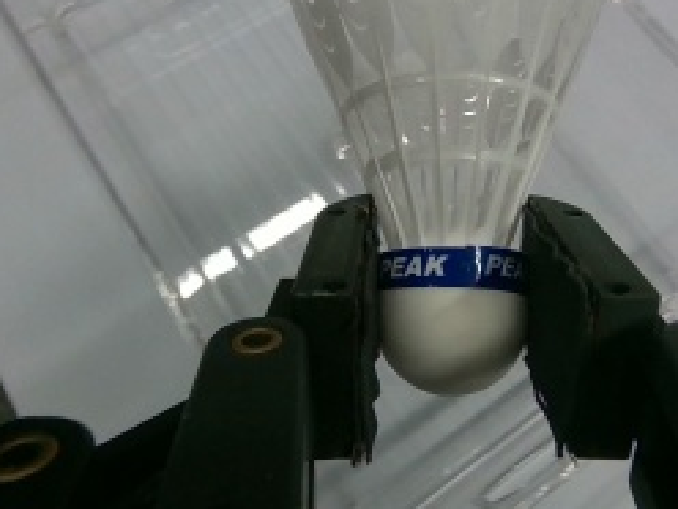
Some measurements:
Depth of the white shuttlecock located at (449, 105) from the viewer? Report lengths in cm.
About 8.9 centimetres.
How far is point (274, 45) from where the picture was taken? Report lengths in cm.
About 25.0 centimetres.
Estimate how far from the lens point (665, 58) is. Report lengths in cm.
About 24.4 centimetres.
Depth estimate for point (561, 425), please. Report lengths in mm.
About 80 millimetres.
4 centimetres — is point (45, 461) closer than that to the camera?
No.
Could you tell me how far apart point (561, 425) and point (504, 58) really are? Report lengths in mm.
About 54 millimetres.
